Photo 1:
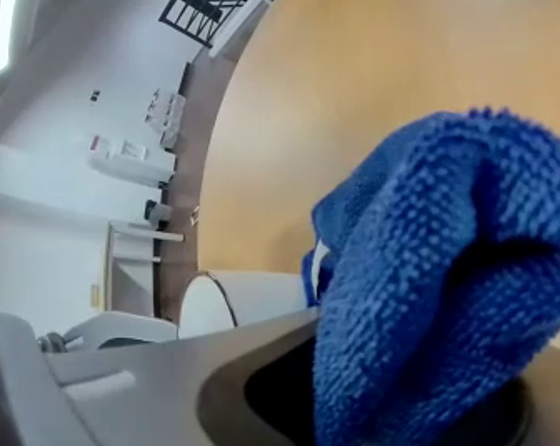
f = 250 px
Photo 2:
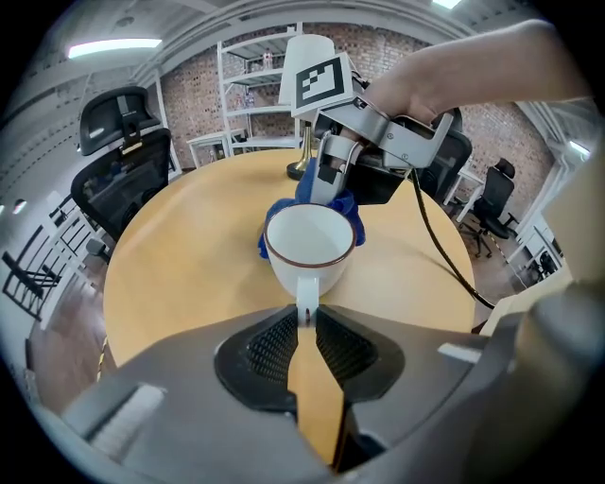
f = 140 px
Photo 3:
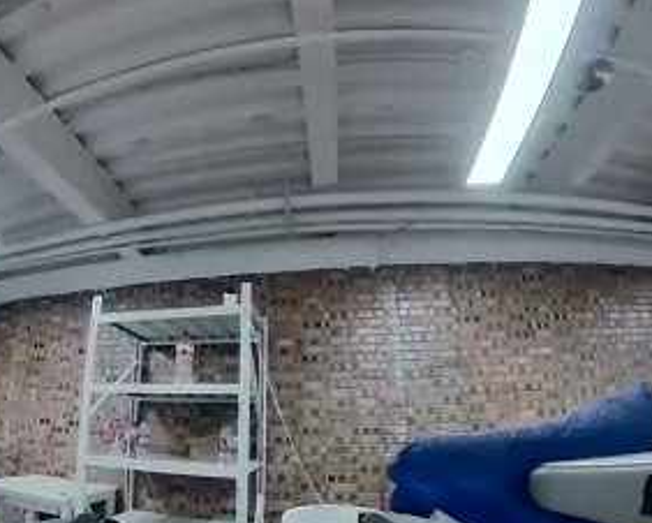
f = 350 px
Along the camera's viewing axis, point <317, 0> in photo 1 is 26.3 cm out.
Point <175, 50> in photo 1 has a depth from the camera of 374.5 cm.
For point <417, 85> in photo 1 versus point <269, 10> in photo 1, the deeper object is point <269, 10> in photo 1.
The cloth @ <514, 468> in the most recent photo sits 17.2 cm from the camera.
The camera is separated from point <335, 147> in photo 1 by 19.8 cm.
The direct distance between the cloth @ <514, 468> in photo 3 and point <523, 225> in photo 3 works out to 267.0 cm.
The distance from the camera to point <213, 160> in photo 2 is 228.6 cm.
